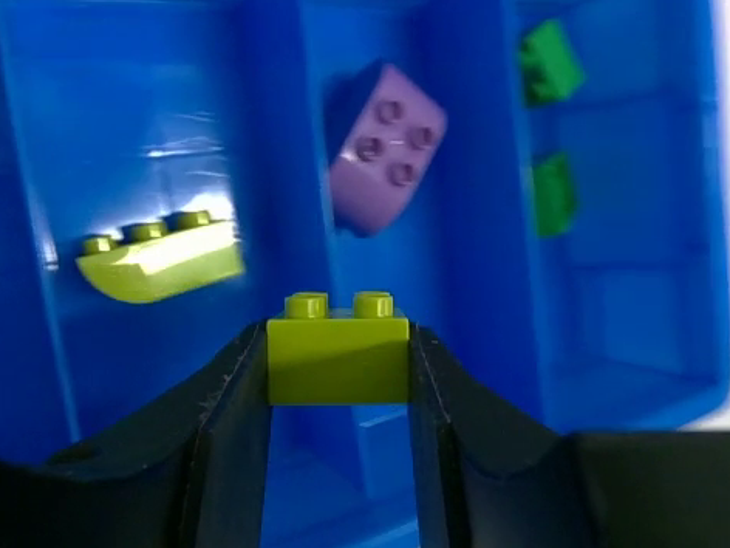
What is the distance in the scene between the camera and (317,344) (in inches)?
5.17

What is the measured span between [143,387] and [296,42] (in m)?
0.131

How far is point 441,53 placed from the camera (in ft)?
0.791

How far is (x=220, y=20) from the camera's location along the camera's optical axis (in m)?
0.217

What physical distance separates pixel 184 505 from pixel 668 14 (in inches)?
10.00

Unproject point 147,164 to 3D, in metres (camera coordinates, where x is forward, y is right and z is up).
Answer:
(0.214, -0.077, 0.039)

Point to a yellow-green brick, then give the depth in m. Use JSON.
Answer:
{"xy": [336, 356], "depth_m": 0.131}

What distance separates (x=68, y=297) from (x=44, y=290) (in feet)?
0.049

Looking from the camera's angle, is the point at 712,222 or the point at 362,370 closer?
the point at 362,370

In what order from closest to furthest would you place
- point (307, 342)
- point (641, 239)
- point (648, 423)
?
1. point (307, 342)
2. point (648, 423)
3. point (641, 239)

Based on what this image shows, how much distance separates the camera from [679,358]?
0.854 ft

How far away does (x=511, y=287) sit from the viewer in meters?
0.233

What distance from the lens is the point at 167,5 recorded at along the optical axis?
0.683ft

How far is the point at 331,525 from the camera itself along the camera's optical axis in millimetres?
186

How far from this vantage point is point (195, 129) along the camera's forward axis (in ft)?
0.725

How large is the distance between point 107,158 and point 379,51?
4.58 inches

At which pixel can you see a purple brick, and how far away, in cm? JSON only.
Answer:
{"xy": [387, 147], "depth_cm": 21.5}

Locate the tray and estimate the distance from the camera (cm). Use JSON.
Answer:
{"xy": [116, 62], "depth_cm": 20.7}

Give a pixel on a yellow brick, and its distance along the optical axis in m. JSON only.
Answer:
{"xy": [163, 257], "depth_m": 0.191}

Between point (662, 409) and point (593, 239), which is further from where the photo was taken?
point (593, 239)

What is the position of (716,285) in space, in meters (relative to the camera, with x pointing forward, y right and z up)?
(0.246, 0.144, -0.005)
